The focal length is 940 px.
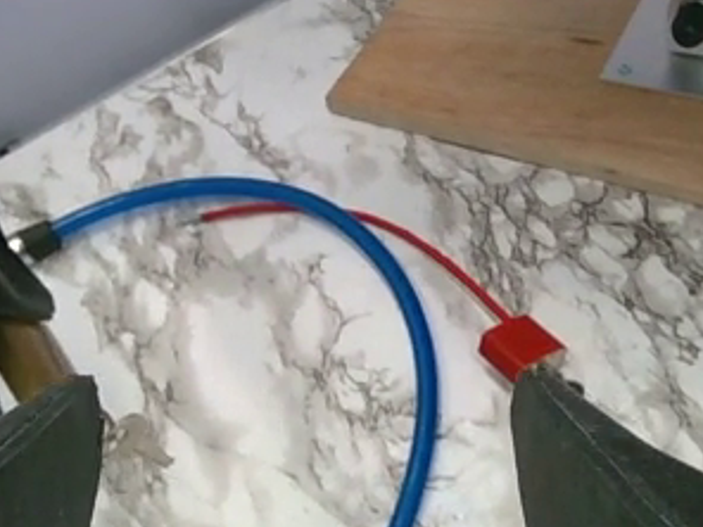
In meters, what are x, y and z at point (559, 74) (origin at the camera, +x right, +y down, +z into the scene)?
(0.132, -0.119, 0.593)

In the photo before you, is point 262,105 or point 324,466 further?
point 262,105

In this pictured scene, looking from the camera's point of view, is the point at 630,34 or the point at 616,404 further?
the point at 630,34

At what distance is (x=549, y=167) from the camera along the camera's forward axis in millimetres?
568

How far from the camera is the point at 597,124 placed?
22.10 inches

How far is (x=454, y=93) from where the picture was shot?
0.608 meters

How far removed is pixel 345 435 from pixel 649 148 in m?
0.240

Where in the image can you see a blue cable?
[428,411]

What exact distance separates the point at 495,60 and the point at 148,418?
31.8 cm

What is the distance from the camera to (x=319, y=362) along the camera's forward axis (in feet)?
1.750

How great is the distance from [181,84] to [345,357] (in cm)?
29.2

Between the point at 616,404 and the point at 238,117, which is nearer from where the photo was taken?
the point at 616,404

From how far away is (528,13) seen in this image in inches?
24.99

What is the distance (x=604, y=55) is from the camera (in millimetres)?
592

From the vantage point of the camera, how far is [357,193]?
1.965 ft

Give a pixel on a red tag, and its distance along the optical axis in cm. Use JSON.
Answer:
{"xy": [518, 343], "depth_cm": 47.8}

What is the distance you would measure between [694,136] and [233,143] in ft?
1.000

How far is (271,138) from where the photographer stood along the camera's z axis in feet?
2.131

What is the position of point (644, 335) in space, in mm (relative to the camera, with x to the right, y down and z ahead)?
(153, 38, 488)
